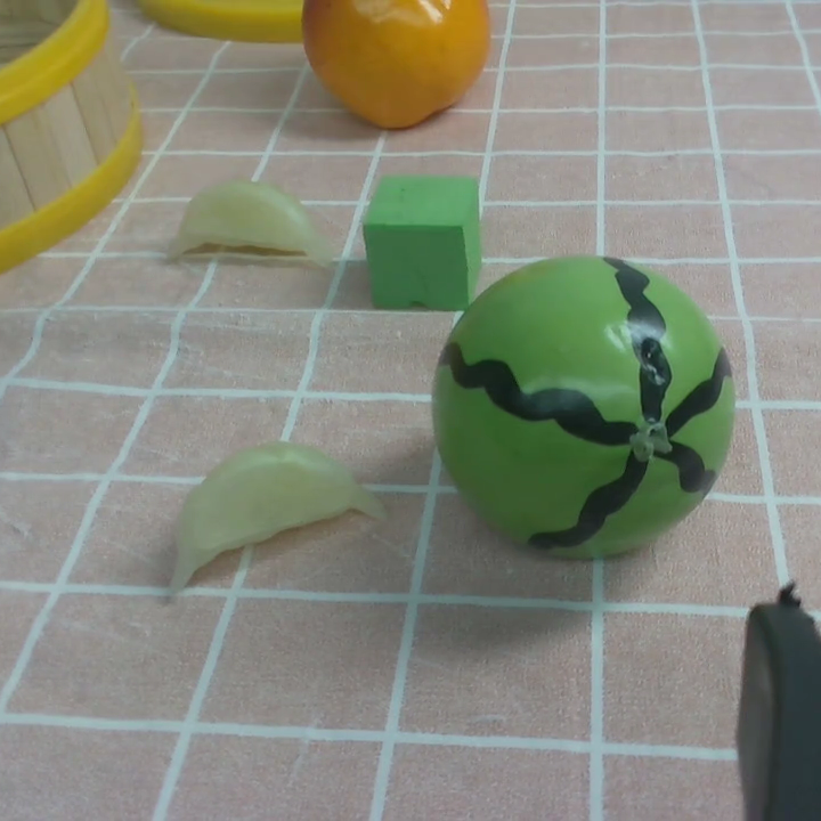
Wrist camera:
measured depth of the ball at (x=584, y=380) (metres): 0.228
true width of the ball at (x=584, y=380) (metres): 0.073
